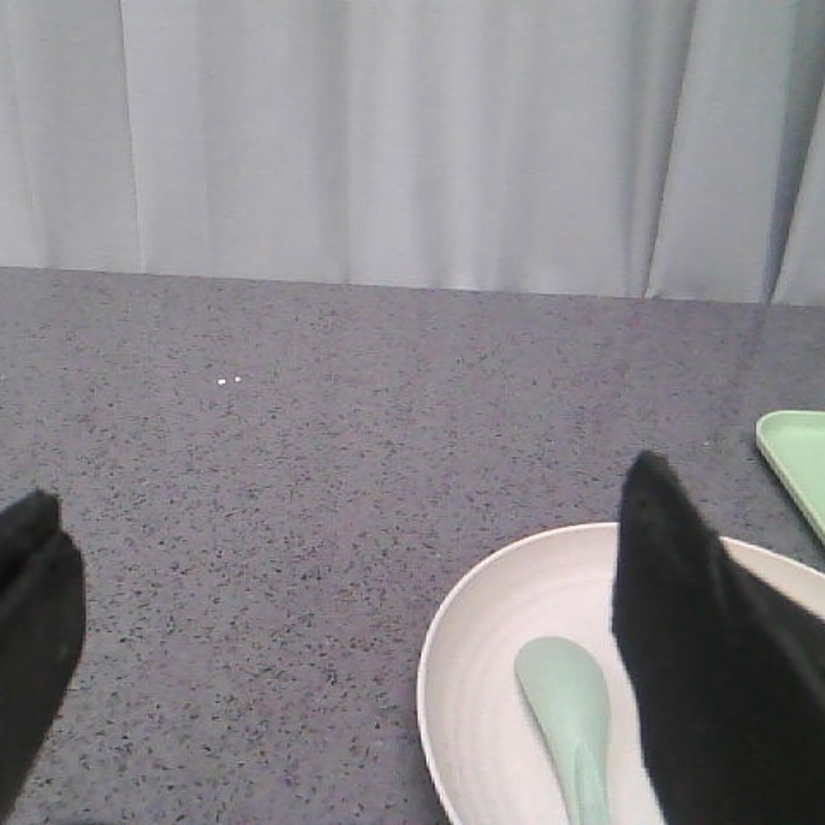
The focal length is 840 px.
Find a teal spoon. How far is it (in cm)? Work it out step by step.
Location: (559, 674)
Opposite edges: (546, 740), (607, 718)
Span in pixels = √((607 − 546)² + (740 − 718)²) = 65 px
Real span ≈ 2.6 cm
Depth = focal length × real span / span in pixels = 840 × 2.6 / 65 = 33.6 cm
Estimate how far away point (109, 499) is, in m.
0.470
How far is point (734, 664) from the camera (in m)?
0.081
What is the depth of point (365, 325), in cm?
67.2
